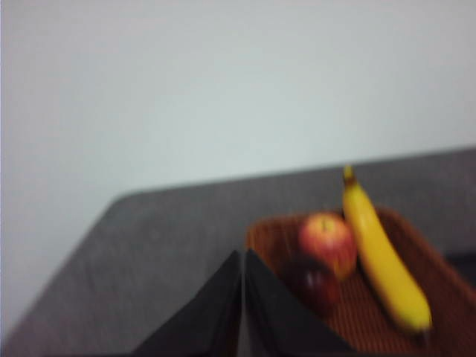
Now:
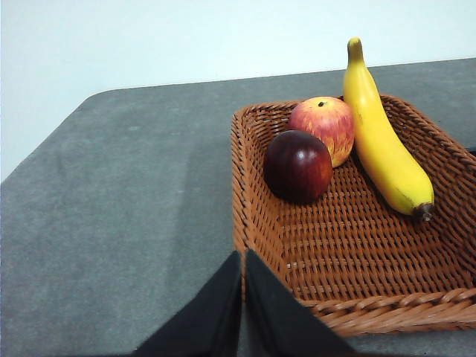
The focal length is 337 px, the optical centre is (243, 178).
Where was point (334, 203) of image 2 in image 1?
[344, 322]
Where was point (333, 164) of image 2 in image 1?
[340, 279]
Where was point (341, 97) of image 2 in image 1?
[342, 213]
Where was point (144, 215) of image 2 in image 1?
hidden
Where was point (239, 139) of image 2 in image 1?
hidden
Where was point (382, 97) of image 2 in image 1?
[379, 212]
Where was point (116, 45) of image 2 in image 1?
[139, 155]
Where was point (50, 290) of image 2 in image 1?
out of view
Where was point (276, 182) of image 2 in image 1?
hidden
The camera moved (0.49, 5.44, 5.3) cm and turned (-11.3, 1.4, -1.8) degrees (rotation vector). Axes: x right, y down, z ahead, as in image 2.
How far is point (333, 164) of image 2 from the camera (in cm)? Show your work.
Match in image 1: (340, 279)
Lens distortion: small
Without the rotation = (340, 279) rotated by (11.3, -1.4, 1.8) degrees = (326, 212)
Disparity in y = 212 - 164 = 48 px
Pixels from centre = 212 - 178 = 34 px
Depth = (focal length · move down - pixels from centre · move ahead) / disparity = (337 · 5.44 - 34 · 5.3) / 48 = (1833.28 - 180.2) / 48 = 1653.08 / 48 = 34.4 cm
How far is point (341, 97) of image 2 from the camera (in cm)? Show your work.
Match in image 1: (342, 213)
Lens distortion: small
Without the rotation = (342, 213) rotated by (11.3, -1.4, 1.8) degrees = (333, 149)
Disparity in y = 149 - 97 = 52 px
Pixels from centre = 149 - 178 = -29 px
Depth = (focal length · move down - pixels from centre · move ahead) / disparity = (337 · 5.44 - (-29) · 5.3) / 52 = (1833.28 - (-153.7)) / 52 = 1986.98 / 52 = 38.2 cm
